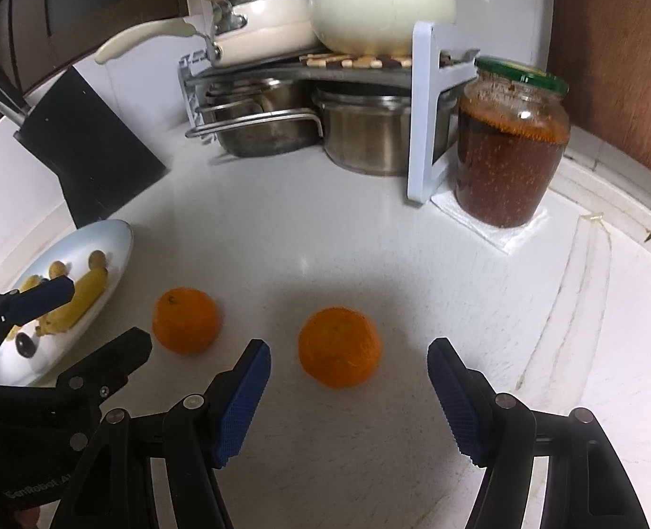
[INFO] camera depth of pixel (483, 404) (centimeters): 6.4
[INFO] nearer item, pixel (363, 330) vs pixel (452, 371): pixel (452, 371)
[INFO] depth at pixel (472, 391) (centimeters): 7.0
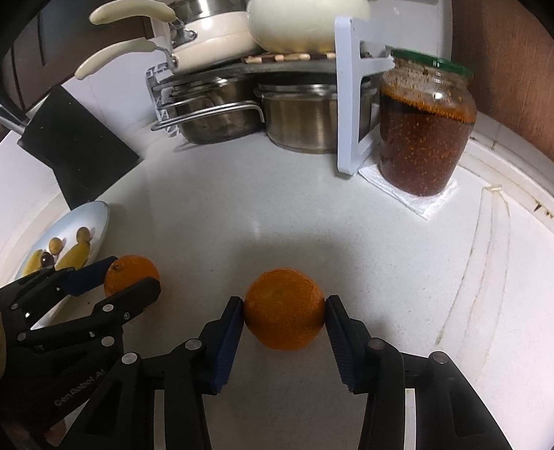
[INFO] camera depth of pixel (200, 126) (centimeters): 32.7
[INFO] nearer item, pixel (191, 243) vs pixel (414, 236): pixel (414, 236)
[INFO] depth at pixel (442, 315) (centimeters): 12.0
